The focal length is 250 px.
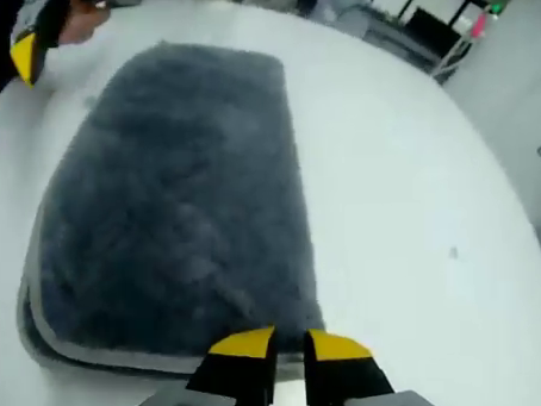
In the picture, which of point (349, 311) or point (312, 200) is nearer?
point (349, 311)

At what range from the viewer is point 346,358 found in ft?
0.25

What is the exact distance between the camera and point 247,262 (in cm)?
13.3

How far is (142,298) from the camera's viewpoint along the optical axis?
0.346 ft

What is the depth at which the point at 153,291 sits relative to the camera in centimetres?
10.9

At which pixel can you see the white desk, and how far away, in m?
(411,217), 0.245 m

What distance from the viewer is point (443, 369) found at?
0.15m

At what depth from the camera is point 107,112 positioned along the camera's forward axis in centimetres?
16.1

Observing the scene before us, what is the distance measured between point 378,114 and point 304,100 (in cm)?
13.4

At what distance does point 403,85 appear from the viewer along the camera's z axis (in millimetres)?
516

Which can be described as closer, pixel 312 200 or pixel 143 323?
pixel 143 323

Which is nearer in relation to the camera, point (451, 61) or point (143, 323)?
point (143, 323)

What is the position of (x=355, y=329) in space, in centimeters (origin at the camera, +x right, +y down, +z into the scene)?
(6.1, 9.1, 15.9)

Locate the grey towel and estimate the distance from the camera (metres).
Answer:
(173, 205), 0.137 metres

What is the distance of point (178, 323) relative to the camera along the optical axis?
0.10 meters

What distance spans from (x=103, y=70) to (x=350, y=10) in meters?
2.29

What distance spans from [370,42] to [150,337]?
2393 mm

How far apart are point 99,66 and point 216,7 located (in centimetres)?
37.7

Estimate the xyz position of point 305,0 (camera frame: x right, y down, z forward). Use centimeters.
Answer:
(35.0, -230.1, 215.4)
